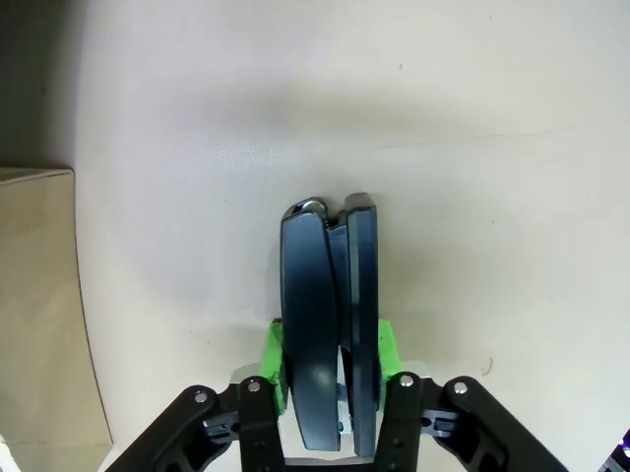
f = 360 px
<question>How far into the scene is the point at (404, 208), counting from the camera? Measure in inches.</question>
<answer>5.7 in</answer>
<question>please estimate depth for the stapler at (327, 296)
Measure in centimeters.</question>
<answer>12.1 cm</answer>
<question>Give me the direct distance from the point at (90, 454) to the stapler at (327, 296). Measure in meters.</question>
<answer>0.183 m</answer>
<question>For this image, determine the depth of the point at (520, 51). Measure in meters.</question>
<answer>0.124 m</answer>
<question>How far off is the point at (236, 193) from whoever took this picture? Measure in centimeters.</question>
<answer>14.3 cm</answer>
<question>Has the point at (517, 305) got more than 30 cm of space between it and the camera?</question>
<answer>Nope</answer>
